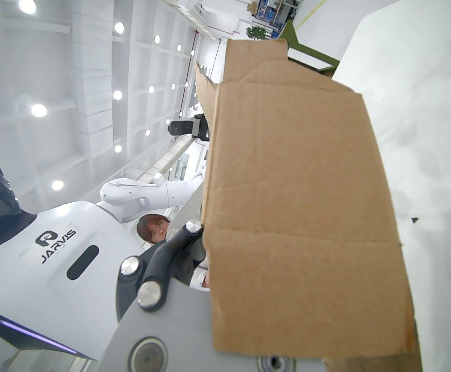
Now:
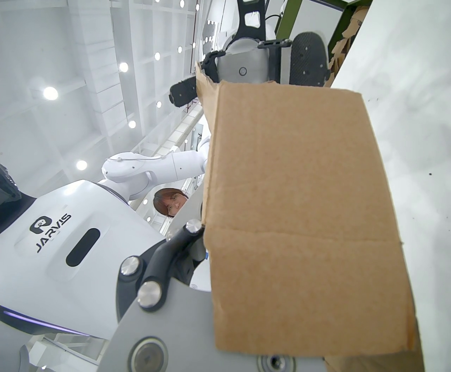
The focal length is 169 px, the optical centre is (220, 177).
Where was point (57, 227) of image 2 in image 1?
[63, 241]
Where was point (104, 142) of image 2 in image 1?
[86, 164]
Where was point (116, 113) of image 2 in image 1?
[103, 136]
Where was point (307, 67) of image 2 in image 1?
hidden
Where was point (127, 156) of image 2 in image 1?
[124, 181]
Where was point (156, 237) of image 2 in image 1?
hidden
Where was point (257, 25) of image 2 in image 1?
hidden
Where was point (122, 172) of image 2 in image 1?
[120, 196]
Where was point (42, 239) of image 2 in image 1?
[48, 252]
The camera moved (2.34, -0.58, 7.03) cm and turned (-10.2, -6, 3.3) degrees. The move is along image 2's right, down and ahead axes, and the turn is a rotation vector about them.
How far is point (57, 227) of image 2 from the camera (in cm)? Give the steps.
Match in image 1: (63, 241)
Lens distortion: too large to triangulate
Estimated depth ≈ 26.7 cm
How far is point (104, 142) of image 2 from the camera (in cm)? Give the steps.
Match in image 1: (86, 164)
Lens distortion: small
Without the rotation = (86, 164) rotated by (10.2, 6, -3.3) degrees = (109, 142)
Shift in x = 109 - 104 = 5 px, too small to triangulate
Estimated depth ≈ 412.8 cm
